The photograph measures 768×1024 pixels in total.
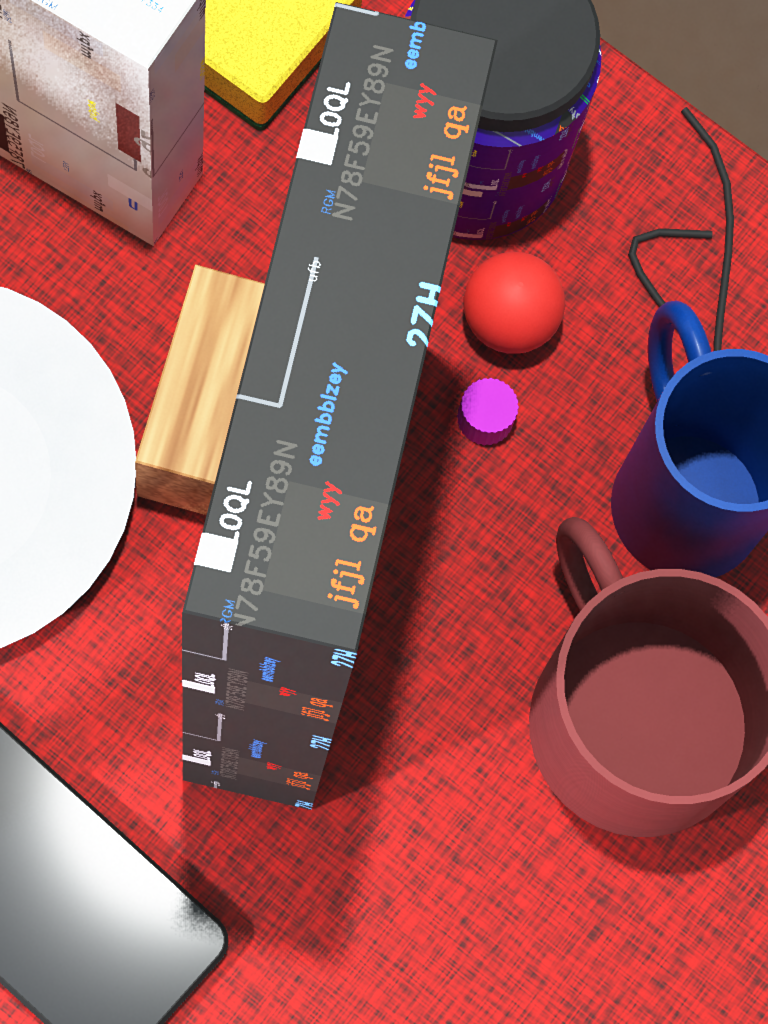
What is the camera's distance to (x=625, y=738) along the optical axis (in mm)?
1062

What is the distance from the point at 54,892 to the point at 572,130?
0.37 metres

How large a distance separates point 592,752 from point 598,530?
0.10m

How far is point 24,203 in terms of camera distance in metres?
1.11

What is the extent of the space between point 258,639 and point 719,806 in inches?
12.33

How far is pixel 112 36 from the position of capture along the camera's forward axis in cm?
94.3

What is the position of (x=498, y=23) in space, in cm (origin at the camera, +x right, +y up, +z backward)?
(4.5, 19.1, -101.3)

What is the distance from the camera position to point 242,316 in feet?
3.45

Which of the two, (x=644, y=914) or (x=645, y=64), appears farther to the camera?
(x=645, y=64)

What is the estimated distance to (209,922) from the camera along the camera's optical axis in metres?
1.02

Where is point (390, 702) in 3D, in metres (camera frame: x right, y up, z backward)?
(0.003, -0.078, -1.063)

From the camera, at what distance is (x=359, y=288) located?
0.80 m

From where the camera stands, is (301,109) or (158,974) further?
(301,109)

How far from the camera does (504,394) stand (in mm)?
1084

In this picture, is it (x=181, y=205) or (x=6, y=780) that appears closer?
(x=6, y=780)

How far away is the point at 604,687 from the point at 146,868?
0.20m

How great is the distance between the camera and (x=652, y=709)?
1066 millimetres
